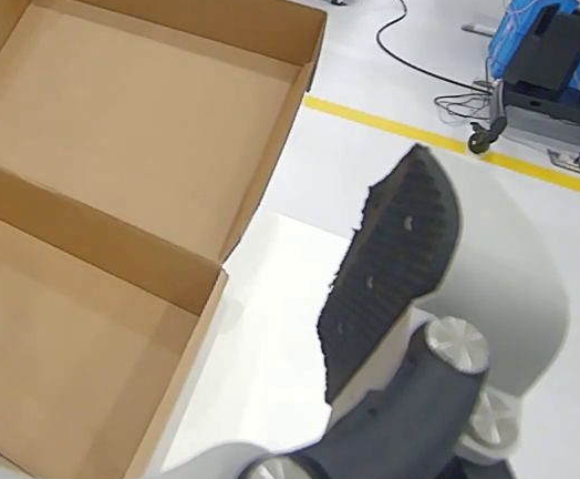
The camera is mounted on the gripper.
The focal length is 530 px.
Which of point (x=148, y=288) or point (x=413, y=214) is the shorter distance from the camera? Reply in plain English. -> Of point (x=148, y=288) and point (x=413, y=214), the lower depth value goes to point (x=413, y=214).
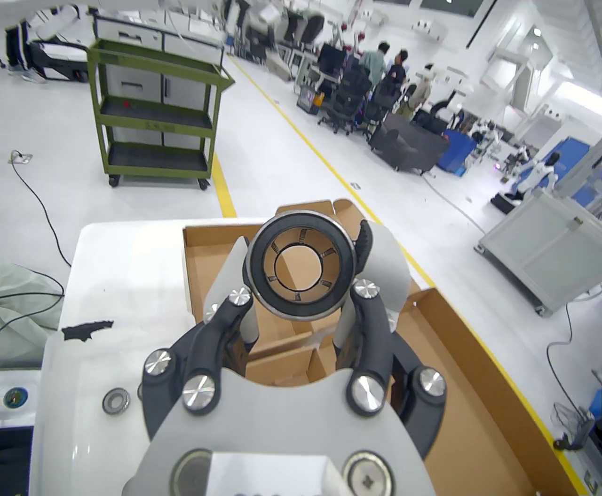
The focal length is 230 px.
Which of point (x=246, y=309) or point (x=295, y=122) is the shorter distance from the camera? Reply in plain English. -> Of point (x=246, y=309) and point (x=295, y=122), the lower depth value goes to point (x=246, y=309).
